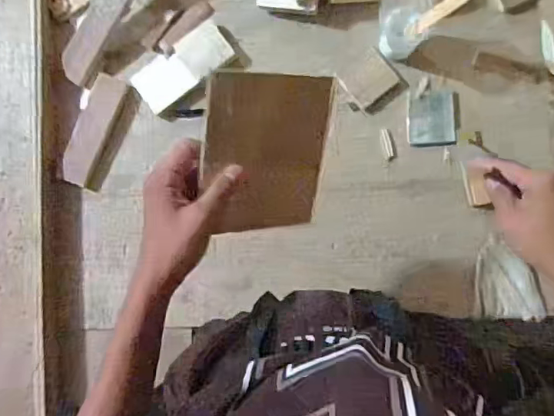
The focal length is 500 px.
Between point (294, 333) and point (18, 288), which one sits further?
point (18, 288)

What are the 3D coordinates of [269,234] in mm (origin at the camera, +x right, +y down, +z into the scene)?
(-11, 36, 705)

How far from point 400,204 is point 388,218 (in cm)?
2.5

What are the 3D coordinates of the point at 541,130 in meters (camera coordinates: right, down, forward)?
(0.358, -0.106, 0.688)

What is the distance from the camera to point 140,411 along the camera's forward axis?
418 millimetres

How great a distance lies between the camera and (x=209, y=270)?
705mm

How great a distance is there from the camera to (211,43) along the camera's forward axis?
2.338 ft

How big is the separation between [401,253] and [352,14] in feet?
1.097

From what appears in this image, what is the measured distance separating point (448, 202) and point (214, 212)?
36.9 cm

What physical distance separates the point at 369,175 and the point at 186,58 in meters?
0.308

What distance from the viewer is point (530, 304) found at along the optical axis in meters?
0.675

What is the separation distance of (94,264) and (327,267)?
1.087 ft

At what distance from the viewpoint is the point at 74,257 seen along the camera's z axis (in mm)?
710

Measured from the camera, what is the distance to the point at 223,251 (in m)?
0.704

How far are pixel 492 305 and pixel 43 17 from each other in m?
0.742

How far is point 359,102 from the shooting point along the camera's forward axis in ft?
2.256

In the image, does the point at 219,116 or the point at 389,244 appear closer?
the point at 219,116

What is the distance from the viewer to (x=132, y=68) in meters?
0.706

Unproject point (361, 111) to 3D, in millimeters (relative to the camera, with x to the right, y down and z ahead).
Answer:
(115, -133, 689)

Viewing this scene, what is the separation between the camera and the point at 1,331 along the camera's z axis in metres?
0.708

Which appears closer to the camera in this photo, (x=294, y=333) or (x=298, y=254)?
(x=294, y=333)
